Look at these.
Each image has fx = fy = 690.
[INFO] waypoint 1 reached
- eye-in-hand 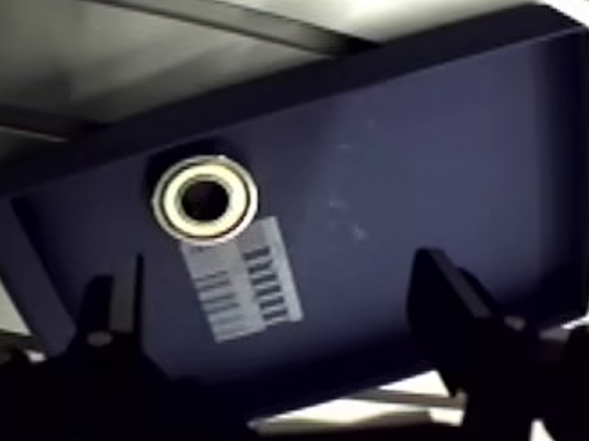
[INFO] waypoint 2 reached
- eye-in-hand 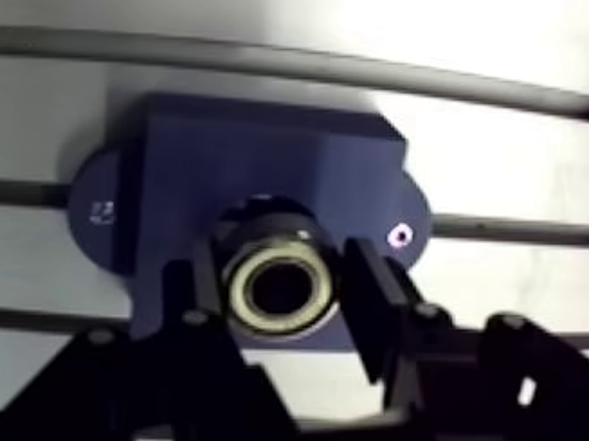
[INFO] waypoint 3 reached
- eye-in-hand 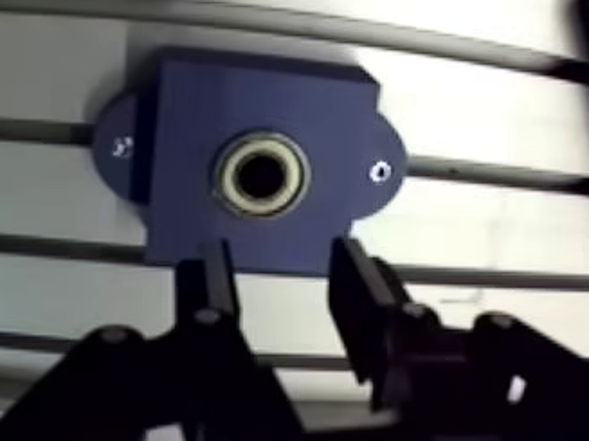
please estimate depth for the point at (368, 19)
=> 0.247 metres
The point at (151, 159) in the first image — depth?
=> 0.227 metres
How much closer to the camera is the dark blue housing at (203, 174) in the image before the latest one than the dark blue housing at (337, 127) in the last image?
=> 0.046 metres
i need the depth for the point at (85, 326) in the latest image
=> 0.287 metres
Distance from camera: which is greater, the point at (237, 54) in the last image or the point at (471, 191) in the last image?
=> the point at (471, 191) in the last image
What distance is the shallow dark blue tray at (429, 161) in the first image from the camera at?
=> 0.249 metres
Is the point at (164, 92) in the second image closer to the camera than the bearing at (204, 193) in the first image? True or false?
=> true
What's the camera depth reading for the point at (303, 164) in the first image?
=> 0.239 metres
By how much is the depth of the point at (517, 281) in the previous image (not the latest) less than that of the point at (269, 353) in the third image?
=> 0.050 metres
